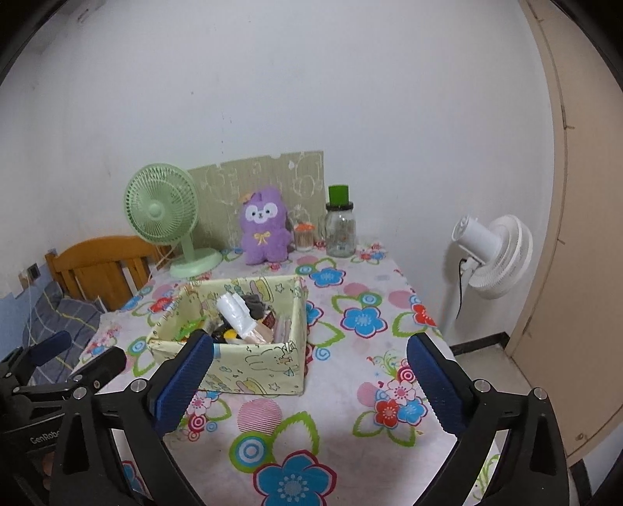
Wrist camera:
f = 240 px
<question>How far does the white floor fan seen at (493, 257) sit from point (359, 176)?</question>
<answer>49.0 centimeters</answer>
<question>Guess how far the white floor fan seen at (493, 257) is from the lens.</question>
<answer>58.0 centimeters</answer>
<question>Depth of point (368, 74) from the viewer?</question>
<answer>53.3 centimeters</answer>
